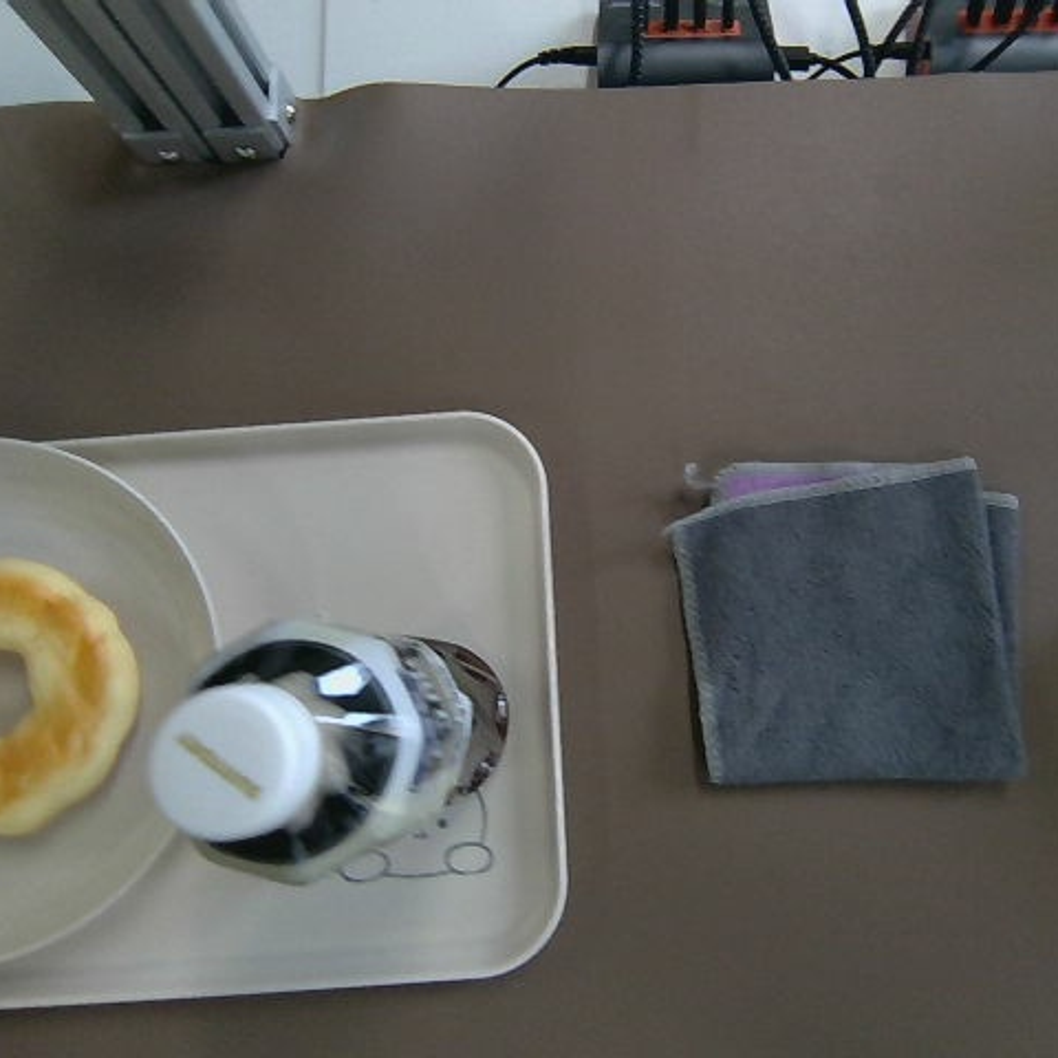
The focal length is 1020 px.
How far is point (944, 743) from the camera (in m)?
0.391
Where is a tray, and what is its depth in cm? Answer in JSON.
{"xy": [404, 523], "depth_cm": 41.9}
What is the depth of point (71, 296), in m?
0.438
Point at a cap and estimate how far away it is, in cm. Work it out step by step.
Pixel: (239, 750)
Opposite edges: (149, 774), (320, 749)
Size in the image = √((320 - 149)² + (774 - 749)²) = 173 px
True size ≈ 3.8 cm
Distance from the camera = focal length · true size / size in the image = 1020 · 3.8 / 173 = 22.4 cm
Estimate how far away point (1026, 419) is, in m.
0.423
